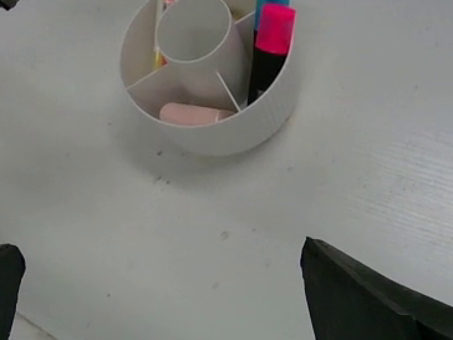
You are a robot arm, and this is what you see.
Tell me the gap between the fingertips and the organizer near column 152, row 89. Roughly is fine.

29 cm

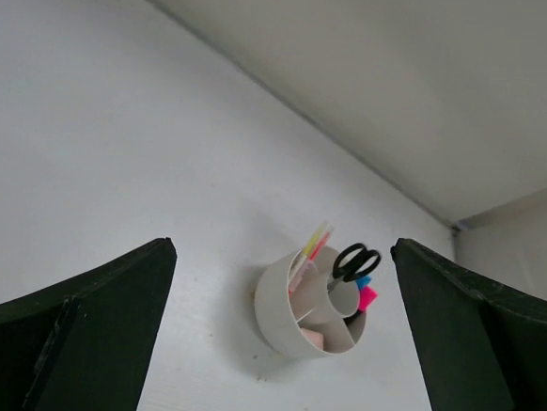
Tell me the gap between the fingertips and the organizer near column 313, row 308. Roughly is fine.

34 cm

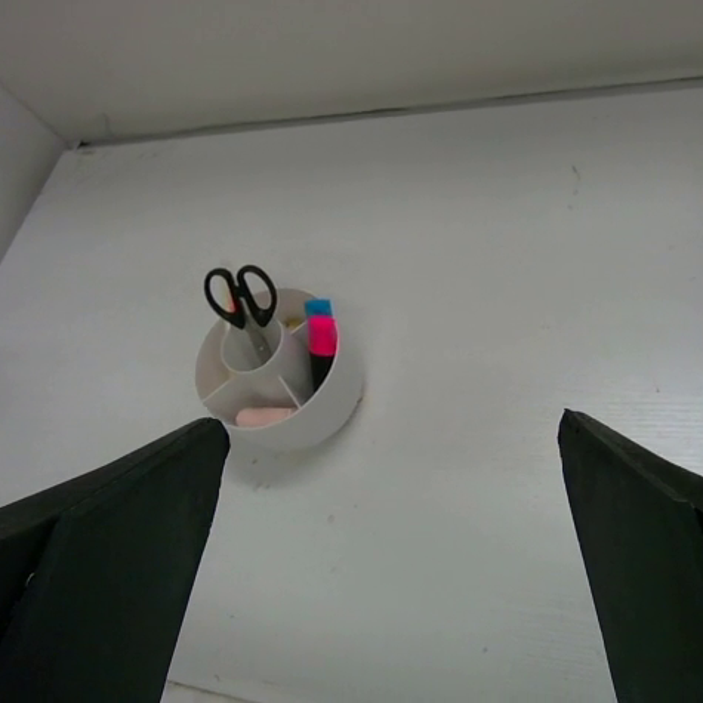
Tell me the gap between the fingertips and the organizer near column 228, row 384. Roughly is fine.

42 cm

